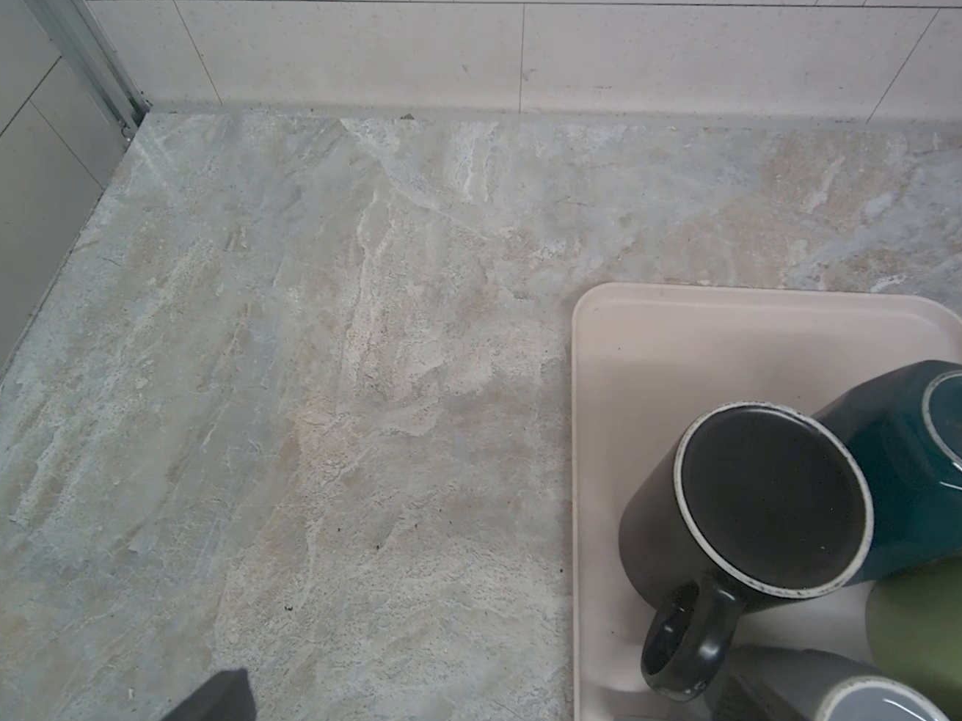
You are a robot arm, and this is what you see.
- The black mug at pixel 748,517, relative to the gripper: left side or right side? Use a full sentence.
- The side of the gripper that the black mug at pixel 748,517 is on is the right.
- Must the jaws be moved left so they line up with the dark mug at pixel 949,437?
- No
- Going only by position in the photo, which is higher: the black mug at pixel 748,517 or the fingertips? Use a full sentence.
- In the photo, the black mug at pixel 748,517 appears higher than the fingertips.
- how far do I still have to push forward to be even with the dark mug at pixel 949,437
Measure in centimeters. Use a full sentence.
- The gripper's remaining advance to be level with the dark mug at pixel 949,437 is 10.3 centimeters.
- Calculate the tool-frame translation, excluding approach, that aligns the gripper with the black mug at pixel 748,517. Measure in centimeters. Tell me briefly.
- Shift 10.5 centimeters right and 3.8 centimeters down.
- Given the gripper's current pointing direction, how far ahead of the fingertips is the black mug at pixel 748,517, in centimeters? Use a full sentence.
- The black mug at pixel 748,517 lies ahead of the gripper tips, along the gripper axis, by 9.4 centimeters.
